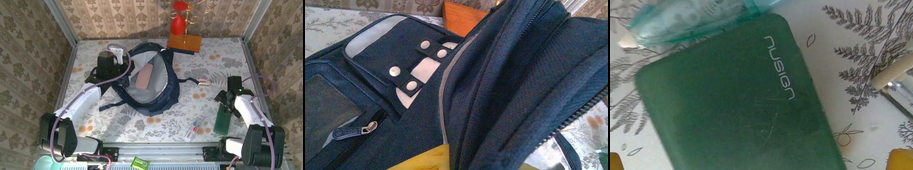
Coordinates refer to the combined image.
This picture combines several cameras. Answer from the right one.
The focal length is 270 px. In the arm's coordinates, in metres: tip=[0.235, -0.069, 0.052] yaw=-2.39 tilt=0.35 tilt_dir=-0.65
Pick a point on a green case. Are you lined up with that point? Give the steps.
Green case: at (743, 126)
Spot straight below the gripper: (757, 148)
Error right in the image: about -0.005 m
Error up in the image: about 0.010 m
Image right, in the arm's axes = (cos(yaw), sin(yaw)) = (cos(-2.39), sin(-2.39)) = (-0.731, -0.683)
Image up, in the arm's axes = (-sin(yaw), cos(yaw)) = (0.683, -0.731)
Move = error right * image right + error up * image up = -0.005 * (-0.731, -0.683) + 0.010 * (0.683, -0.731) = (0.010, -0.004) m
Goal = tip + move = (0.235, -0.069) + (0.010, -0.004) = (0.245, -0.073) m
Length of the move = sqrt(0.010^2 + (-0.004)^2) = 0.011 m
Lined up (within 0.02 m)? 0.011 < 0.02, so yes
